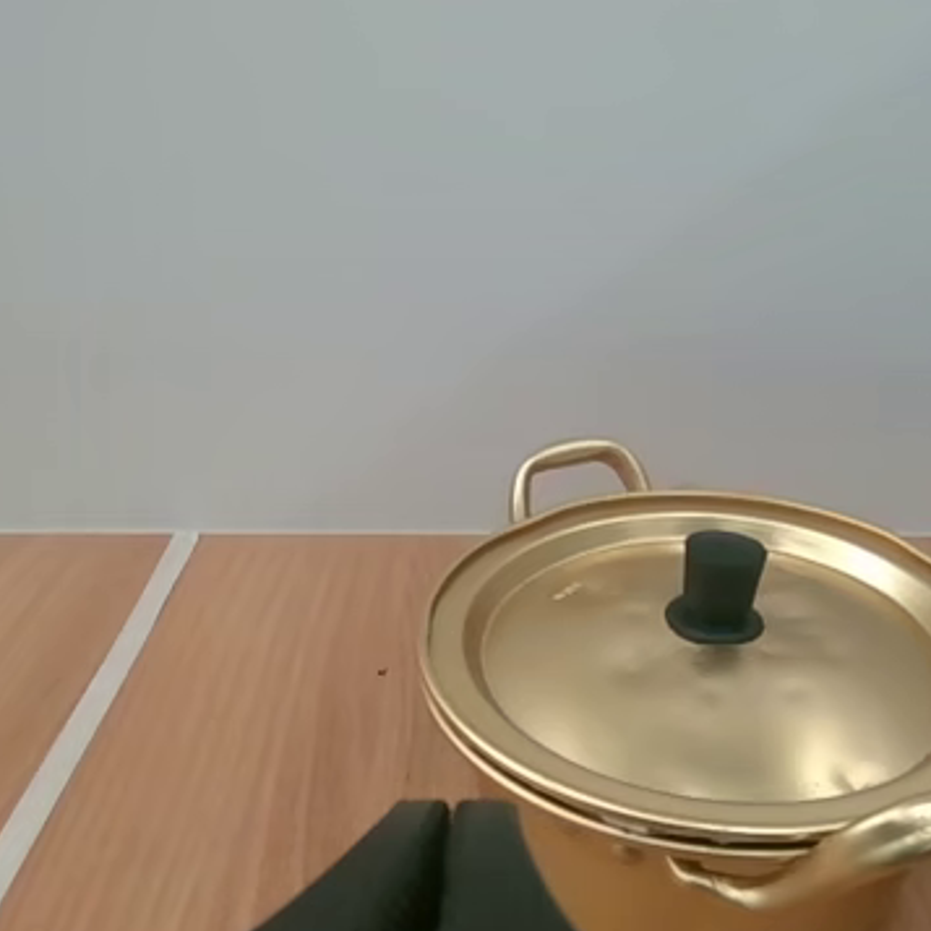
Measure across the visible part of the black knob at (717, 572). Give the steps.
Actual size ≈ 3.1 cm
Opposite edges: (712, 645), (720, 531)
Size in the image = √((720 - 712)² + (645 - 531)²) = 114 px
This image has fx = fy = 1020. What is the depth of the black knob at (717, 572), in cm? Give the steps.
Distance from the camera = focal length × actual size / size in the image = 1020 × 3.1 / 114 = 27.7 cm
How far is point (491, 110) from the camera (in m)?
0.399
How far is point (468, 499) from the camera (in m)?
0.487
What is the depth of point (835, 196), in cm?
42.1
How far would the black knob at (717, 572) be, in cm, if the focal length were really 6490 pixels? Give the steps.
Distance from the camera = focal length × actual size / size in the image = 6490 × 3.1 / 114 = 176.5 cm
